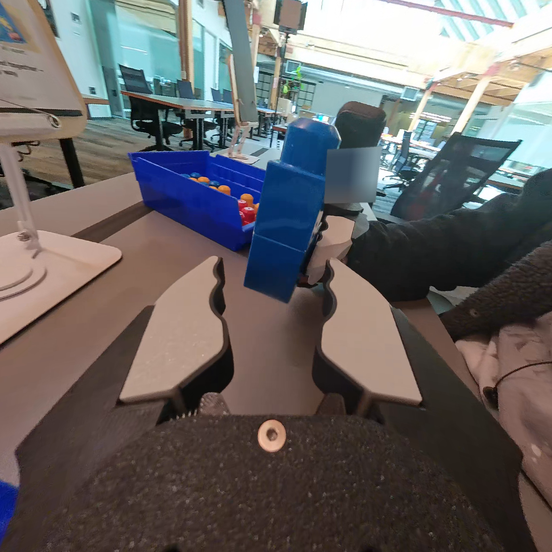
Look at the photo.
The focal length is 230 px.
Based on this photo, what's the distance between the instruction board at pixel (30, 74) and the spot at pixel (262, 271)? Answer: 34.4 cm
Estimate the real-world distance between the spot at pixel (59, 319) and the blue bin at pixel (191, 206). Answer: 25.9 cm
please estimate depth for the blue bin at pixel (191, 206) Answer: 42.3 cm
What's the range from the camera to the instruction board at pixel (30, 74)? Answer: 24.5 cm
Please verify whether the lens is less than 20 cm from the spot at pixel (307, 251). Answer: yes
Give me the depth of the spot at pixel (549, 373). Answer: 22.6 cm
